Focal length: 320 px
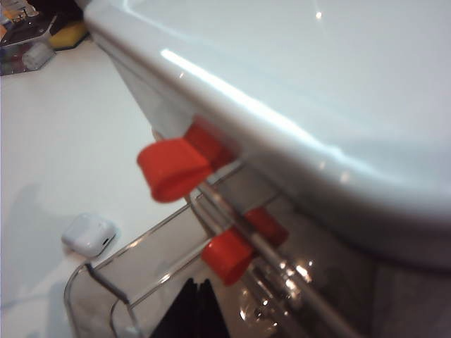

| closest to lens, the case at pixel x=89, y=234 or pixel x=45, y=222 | the case at pixel x=89, y=234 |
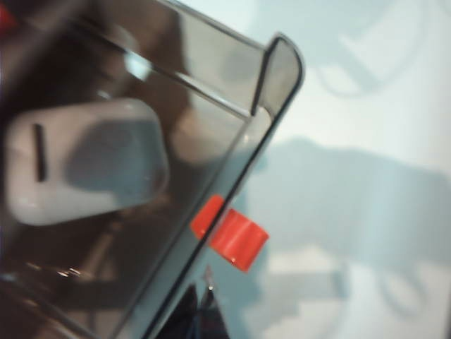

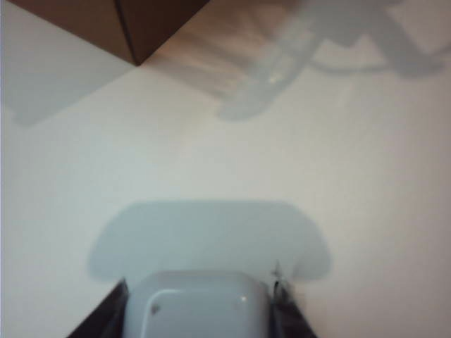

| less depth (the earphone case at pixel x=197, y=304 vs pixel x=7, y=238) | the earphone case at pixel x=197, y=304 |
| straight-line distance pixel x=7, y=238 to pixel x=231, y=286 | 89 millimetres |
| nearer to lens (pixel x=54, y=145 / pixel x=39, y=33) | pixel x=54, y=145 |
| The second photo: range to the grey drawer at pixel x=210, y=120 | 256 millimetres |
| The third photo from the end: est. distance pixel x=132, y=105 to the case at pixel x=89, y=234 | 277 millimetres |
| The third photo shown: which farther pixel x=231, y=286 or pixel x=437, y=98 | pixel x=437, y=98 |
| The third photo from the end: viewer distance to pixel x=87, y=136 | 526 millimetres |
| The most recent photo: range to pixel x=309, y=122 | 144 millimetres |
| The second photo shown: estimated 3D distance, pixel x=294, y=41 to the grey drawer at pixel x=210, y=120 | 114 millimetres |
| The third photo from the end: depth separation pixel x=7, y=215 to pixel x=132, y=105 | 117 millimetres |
